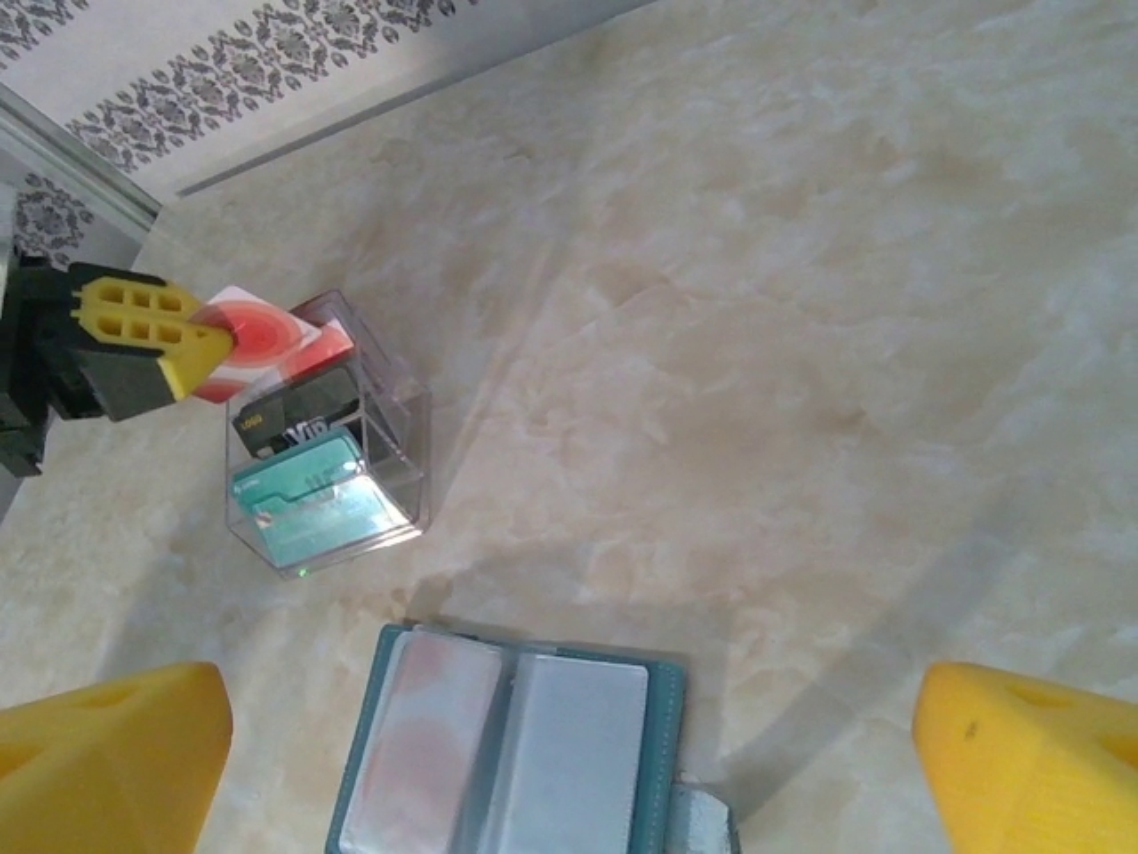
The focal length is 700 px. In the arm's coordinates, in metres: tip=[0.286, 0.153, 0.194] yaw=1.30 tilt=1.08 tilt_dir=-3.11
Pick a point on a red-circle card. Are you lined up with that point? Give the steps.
Red-circle card: pixel (267, 335)
Spot straight below the gripper: (842, 791)
Gap right in the picture: about -0.222 m
Gap up in the picture: about 0.211 m
Picture right, in the arm's axes = (cos(yaw), sin(yaw)) = (cos(1.30), sin(1.30)) = (0.267, 0.964)
Picture up, in the arm's axes = (-sin(yaw), cos(yaw)) = (-0.964, 0.267)
Move = gap right * picture right + gap up * picture up = -0.222 * (0.267, 0.964) + 0.211 * (-0.964, 0.267) = (-0.263, -0.158) m
Goal = tip + move = (0.286, 0.153) + (-0.263, -0.158) = (0.023, -0.005) m
Length of the move = sqrt((-0.263)^2 + (-0.158)^2) = 0.307 m
Lined up (within 0.02 m)? 0.307 >= 0.02, so no
